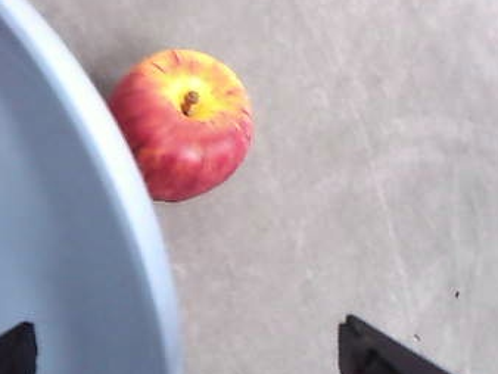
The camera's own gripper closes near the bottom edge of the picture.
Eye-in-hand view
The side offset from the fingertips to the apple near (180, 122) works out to 0.5 cm to the left.
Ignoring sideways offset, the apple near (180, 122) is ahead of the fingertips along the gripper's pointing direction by 21.1 cm.
